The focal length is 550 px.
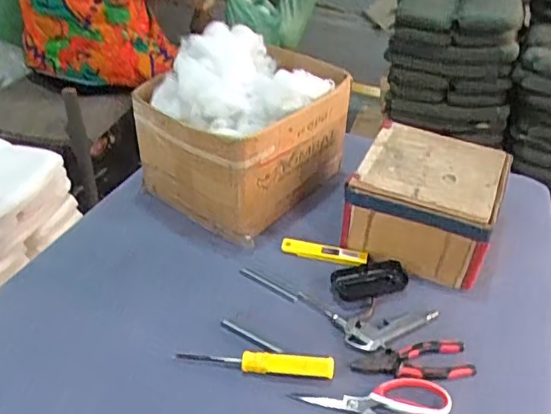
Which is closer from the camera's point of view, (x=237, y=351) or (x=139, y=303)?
(x=237, y=351)

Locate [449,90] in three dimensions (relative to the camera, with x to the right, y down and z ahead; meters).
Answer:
(0.645, -0.432, 2.023)

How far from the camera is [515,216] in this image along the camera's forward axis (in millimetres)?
978

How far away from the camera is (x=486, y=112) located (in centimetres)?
186.0

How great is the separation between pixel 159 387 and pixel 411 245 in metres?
0.40

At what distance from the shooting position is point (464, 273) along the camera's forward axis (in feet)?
2.62

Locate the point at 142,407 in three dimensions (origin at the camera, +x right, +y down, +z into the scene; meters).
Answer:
(-0.159, 0.239, 0.650)

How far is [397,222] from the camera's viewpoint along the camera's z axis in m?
0.78

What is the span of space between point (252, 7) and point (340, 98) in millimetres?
1572

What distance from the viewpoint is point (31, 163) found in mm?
1566

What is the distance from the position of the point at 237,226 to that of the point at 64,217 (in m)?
0.93

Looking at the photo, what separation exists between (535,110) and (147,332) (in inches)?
57.03

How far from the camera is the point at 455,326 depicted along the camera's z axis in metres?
0.75

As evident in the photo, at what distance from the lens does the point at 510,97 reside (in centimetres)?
171.8

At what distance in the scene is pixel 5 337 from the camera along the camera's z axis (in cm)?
76.2

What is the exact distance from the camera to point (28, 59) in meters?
1.98

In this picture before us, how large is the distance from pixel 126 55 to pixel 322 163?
3.954 feet

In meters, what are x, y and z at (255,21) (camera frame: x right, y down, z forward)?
(-0.086, -0.818, 2.404)

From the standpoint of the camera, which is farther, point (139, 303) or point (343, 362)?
point (139, 303)

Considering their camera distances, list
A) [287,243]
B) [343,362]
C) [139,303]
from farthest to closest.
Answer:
[287,243] → [139,303] → [343,362]

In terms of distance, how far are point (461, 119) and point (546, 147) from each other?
0.35 m

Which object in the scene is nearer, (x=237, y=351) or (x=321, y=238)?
(x=237, y=351)

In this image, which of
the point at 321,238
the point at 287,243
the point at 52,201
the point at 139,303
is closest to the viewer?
the point at 139,303
